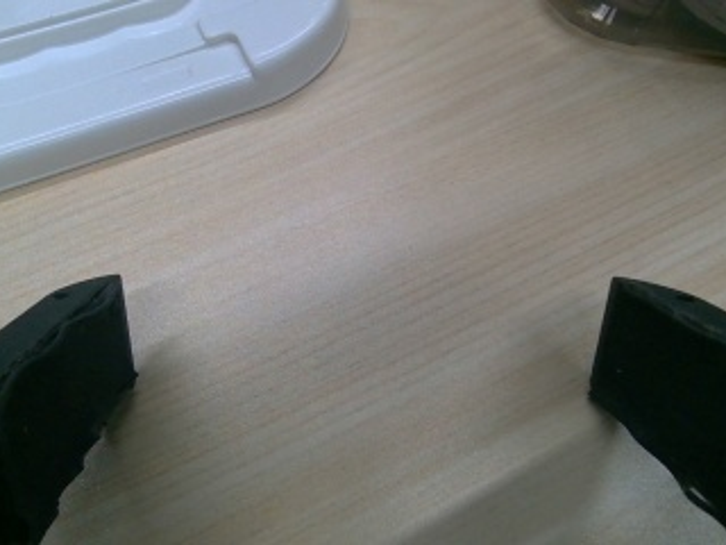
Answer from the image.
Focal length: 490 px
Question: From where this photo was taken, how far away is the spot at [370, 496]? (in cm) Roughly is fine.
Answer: 9 cm

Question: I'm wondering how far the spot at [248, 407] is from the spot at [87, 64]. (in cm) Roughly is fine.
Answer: 10 cm

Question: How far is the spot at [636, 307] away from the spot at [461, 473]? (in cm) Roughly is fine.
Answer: 4 cm

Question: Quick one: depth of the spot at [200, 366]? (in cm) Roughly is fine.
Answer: 10 cm

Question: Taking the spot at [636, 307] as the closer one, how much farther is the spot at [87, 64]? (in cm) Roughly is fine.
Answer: 4 cm

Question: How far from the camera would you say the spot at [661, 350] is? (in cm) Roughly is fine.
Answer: 8 cm

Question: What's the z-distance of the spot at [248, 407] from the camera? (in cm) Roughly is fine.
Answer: 10 cm

